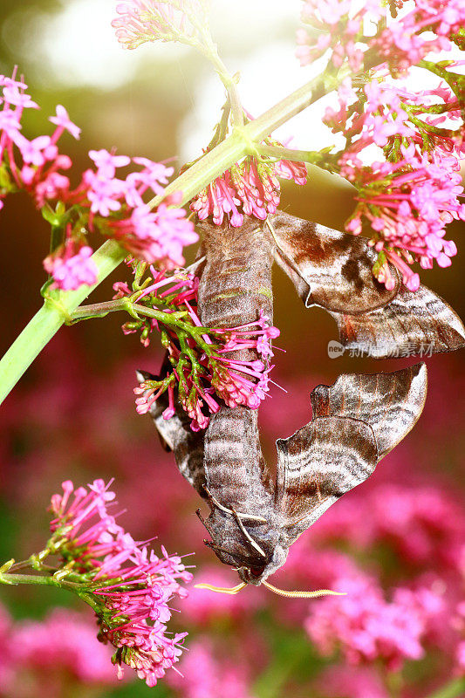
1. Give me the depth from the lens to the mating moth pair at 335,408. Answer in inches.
about 8.6 in
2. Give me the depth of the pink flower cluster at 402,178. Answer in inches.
about 7.2 in
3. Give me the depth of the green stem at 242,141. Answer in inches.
about 7.3 in
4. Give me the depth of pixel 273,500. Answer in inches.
about 8.6 in
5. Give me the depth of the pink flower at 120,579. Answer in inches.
about 7.9 in
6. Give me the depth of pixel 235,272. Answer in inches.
about 8.3 in
